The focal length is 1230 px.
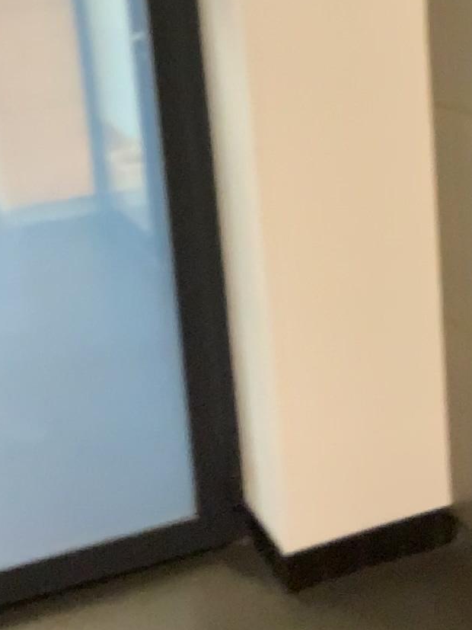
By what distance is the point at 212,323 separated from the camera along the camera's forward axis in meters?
2.95

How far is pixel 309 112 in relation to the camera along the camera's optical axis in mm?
2610

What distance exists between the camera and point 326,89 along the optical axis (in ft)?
8.56

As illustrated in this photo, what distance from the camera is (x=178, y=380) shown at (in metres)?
2.98

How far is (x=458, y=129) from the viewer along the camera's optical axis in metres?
2.70

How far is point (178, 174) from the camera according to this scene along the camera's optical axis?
2.86m

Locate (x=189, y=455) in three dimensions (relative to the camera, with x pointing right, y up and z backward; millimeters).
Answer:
(-108, -333, -3057)

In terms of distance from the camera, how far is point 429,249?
280 centimetres

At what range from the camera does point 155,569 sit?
307 centimetres

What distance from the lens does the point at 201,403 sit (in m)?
3.02

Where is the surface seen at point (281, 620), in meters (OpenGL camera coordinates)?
(0.10, -0.67, -2.82)

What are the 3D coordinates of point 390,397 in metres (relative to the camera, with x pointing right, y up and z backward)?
(0.36, -0.19, -2.89)
